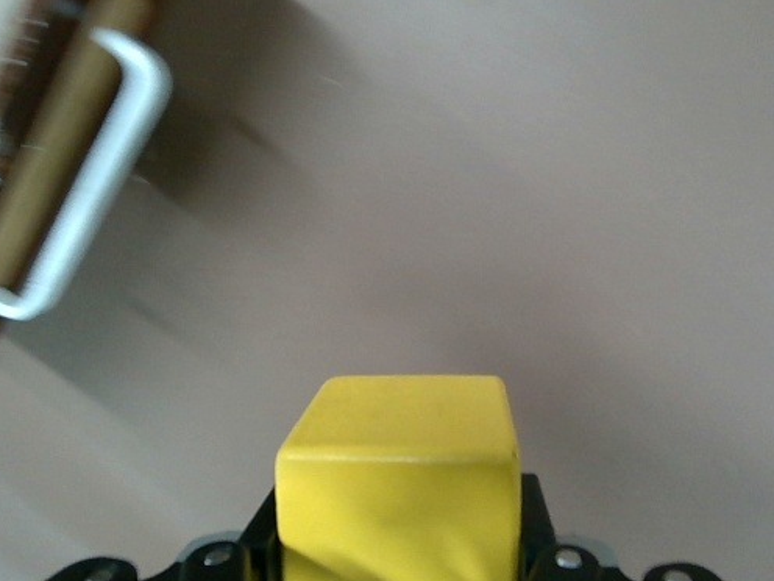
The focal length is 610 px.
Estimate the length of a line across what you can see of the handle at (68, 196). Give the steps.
Physical size ≈ 16.2 cm
Opposite edges: (12, 318), (140, 44)
Apparent size = √((140 − 12)² + (318 − 44)²) = 302 px
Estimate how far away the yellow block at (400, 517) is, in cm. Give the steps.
Physical size ≈ 4.8 cm
Opposite edges: (278, 517), (518, 517)
Apparent size = 518 − 278 = 240 px
Depth = focal length × physical size / apparent size = 610 × 4.8 / 240 = 12.2 cm
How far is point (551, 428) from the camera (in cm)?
45.4
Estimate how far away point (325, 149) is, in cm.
43.0
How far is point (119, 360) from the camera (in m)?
0.484
